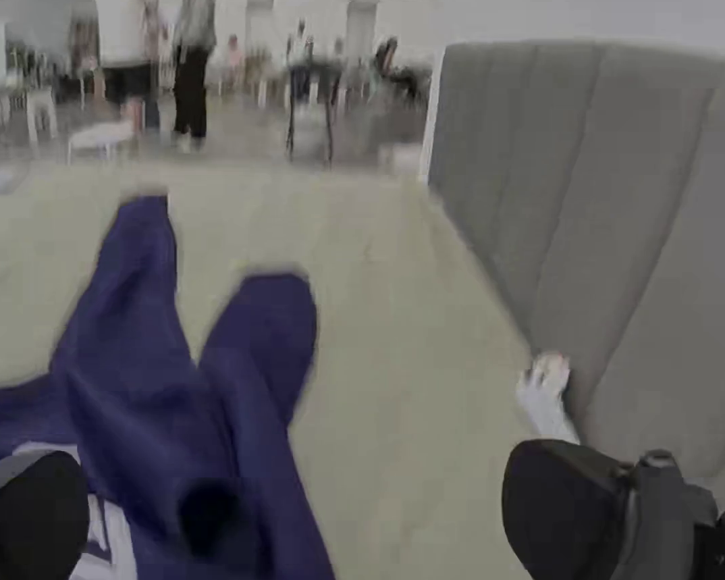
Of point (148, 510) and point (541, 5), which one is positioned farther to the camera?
point (541, 5)

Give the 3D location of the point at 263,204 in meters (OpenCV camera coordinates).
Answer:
(-0.200, -0.174, 0.752)

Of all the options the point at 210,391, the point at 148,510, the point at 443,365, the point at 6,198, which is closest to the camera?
the point at 148,510

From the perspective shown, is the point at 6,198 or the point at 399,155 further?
the point at 399,155

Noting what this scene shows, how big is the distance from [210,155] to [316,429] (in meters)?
3.004

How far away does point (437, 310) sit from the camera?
0.533m

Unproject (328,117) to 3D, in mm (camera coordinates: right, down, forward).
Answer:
(-249, -1418, 2960)

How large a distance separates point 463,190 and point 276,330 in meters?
0.506

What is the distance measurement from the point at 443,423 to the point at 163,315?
34.5 centimetres

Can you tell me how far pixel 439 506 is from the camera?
0.301m

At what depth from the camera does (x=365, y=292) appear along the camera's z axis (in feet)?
1.779

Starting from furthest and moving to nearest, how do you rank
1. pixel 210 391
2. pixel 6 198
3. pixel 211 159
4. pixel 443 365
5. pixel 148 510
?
pixel 211 159 → pixel 6 198 → pixel 443 365 → pixel 210 391 → pixel 148 510

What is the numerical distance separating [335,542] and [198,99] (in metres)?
3.220

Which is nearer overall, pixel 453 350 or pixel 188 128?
pixel 453 350

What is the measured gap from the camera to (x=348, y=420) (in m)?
0.364

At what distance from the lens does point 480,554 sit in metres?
0.265

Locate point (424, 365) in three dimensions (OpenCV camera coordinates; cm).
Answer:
(7.4, 8.8, 44.2)

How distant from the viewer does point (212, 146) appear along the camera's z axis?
9.959ft

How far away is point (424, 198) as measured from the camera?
90.0 centimetres

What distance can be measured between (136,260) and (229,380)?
0.275m

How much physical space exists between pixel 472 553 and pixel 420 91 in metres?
7.328

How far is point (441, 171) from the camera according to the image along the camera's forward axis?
90.0 cm

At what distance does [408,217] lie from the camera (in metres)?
0.789
